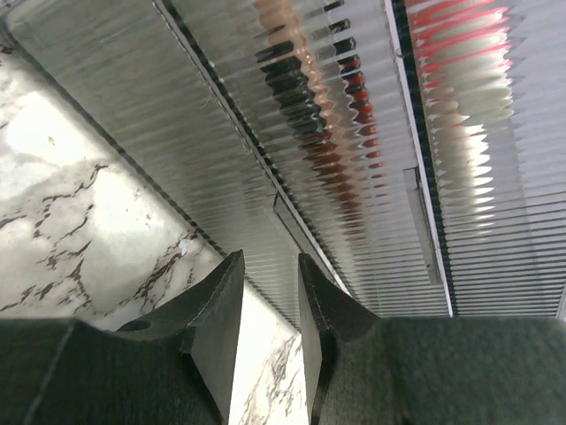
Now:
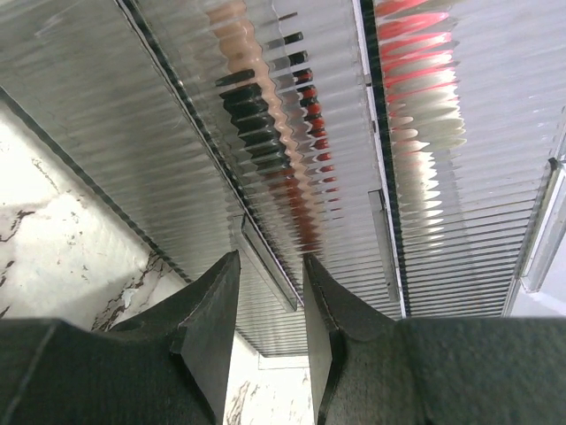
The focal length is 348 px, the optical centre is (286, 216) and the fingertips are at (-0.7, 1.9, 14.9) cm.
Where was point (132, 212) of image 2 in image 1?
[171, 191]
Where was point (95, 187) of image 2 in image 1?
[137, 167]
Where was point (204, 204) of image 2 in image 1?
[237, 184]
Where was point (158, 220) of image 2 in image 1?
[196, 199]
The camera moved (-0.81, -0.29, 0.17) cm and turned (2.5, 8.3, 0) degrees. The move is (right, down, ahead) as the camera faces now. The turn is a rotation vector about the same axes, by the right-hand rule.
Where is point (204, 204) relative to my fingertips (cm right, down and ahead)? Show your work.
Match in image 1: (237, 184)
Lens distortion: small
With the camera's turn undone = (237, 184) rotated by (-2.5, -8.3, 0) degrees = (184, 199)
Parallax in x = 184 − 204 = -20 px
Pixels from centre = 184 − 286 = -102 px
Depth = (focal length × move right − pixels from centre × move ahead) ÷ parallax = (348 × (-0.81) − (-102) × 0.17) ÷ (-20) = (-281.88 − (-17.34)) ÷ (-20) = -264.54 ÷ (-20) = 13.2 cm
Right of the camera = (x − centre x) × depth ÷ focal length = (204 − 286) × 13.2 ÷ 348 = -3.1 cm
Down from the camera = (y − centre y) × depth ÷ focal length = (204 − 216) × 13.2 ÷ 348 = -0.5 cm
From the fingertips = (right, down, depth) − fingertips = (-3.1, -0.5, 13.2) − (-0.7, 1.9, 14.9) = (-2.4, -2.4, -1.7) cm
Between the fingers? no
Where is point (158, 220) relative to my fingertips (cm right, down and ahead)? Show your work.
Match in image 1: (196, 199)
Lens distortion: small
With the camera's turn undone = (196, 199) rotated by (-2.5, -8.3, 0) degrees = (140, 214)
Parallax in x = 140 − 158 = -18 px
Pixels from centre = 140 − 286 = -146 px
Depth = (focal length × move right − pixels from centre × move ahead) ÷ parallax = (348 × (-0.81) − (-146) × 0.17) ÷ (-18) = (-281.88 − (-24.82)) ÷ (-18) = -257.06 ÷ (-18) = 14.3 cm
Right of the camera = (x − centre x) × depth ÷ focal length = (158 − 286) × 14.3 ÷ 348 = -5.3 cm
Down from the camera = (y − centre y) × depth ÷ focal length = (220 − 216) × 14.3 ÷ 348 = 0.2 cm
From the fingertips = (right, down, depth) − fingertips = (-5.3, 0.2, 14.3) − (-0.7, 1.9, 14.9) = (-4.6, -1.7, -0.6) cm
Between the fingers? maybe
